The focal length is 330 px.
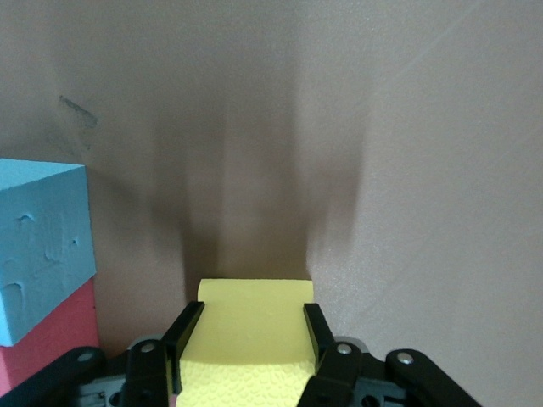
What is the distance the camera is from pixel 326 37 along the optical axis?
0.142 meters

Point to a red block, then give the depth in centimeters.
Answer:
[56,335], 15.5 centimeters

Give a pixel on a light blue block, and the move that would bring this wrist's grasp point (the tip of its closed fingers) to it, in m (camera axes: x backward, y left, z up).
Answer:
[40,246], offset (0.027, 0.088, 0.046)

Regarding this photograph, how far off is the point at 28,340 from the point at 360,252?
6.11 inches

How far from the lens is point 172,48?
0.479 ft

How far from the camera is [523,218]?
6.40 inches

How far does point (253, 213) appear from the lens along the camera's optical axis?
167 millimetres

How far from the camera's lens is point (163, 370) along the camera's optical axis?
0.320 feet

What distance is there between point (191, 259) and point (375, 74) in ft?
0.421

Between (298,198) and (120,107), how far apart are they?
0.095 metres

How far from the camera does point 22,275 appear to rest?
5.05 inches

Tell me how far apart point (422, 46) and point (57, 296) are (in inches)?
7.80

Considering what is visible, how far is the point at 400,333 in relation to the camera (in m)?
0.185

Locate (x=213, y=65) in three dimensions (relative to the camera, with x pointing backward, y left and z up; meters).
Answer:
(-0.147, 0.027, 0.064)

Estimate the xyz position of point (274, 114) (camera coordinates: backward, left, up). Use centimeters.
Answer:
(-15.3, 0.0, 4.3)

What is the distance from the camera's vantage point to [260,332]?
0.455 feet

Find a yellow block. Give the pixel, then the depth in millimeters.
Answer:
(246, 348), 131 millimeters

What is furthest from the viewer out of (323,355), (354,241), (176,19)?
(354,241)

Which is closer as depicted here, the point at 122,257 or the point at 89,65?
the point at 89,65

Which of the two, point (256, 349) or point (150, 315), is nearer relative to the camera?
point (256, 349)
